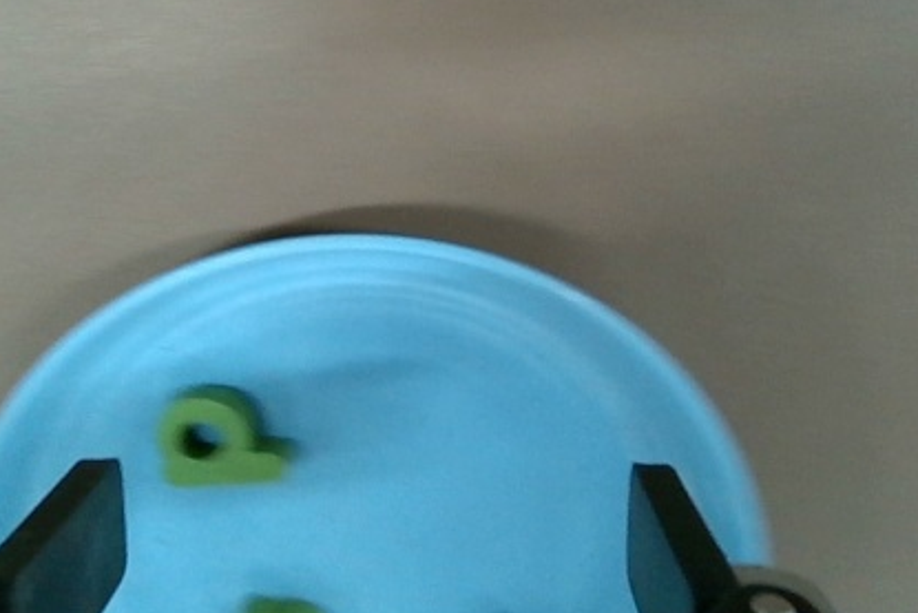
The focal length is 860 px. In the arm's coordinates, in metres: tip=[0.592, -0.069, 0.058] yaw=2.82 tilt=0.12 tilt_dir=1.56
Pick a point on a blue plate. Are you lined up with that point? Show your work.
Blue plate: pixel (445, 335)
Spot straight below the gripper: (381, 383)
Offset right in the picture ≈ 0.017 m
Offset up in the picture ≈ 0.013 m
Picture right, in the arm's axes = (cos(yaw), sin(yaw)) = (cos(2.82), sin(2.82)) = (-0.949, 0.316)
Picture up, in the arm's axes = (-sin(yaw), cos(yaw)) = (-0.316, -0.949)
Move = offset right * picture right + offset up * picture up = 0.017 * (-0.949, 0.316) + 0.013 * (-0.316, -0.949) = (-0.020, -0.007) m
Goal = tip + move = (0.592, -0.069) + (-0.020, -0.007) = (0.572, -0.076) m
Distance to move = sqrt((-0.020)^2 + (-0.007)^2) = 0.021 m
Lined up (within 0.02 m)? 0.021 >= 0.02, so no
